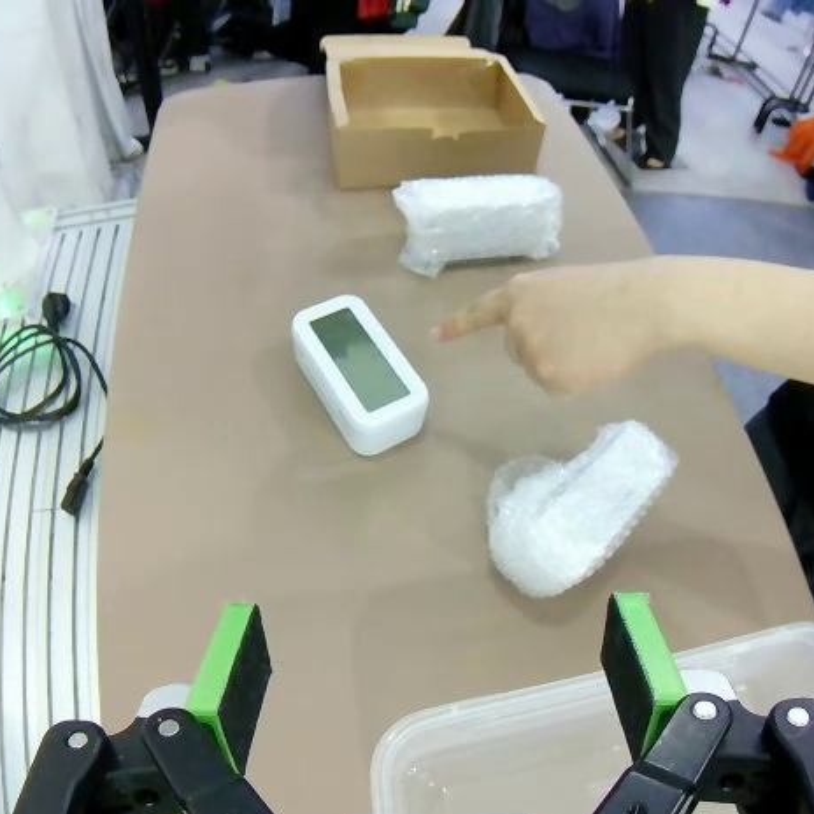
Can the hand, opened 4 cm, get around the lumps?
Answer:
No.
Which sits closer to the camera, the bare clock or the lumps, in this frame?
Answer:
That would be the bare clock.
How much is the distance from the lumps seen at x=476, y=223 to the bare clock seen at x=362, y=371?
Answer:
Somewhere around 20.9 cm.
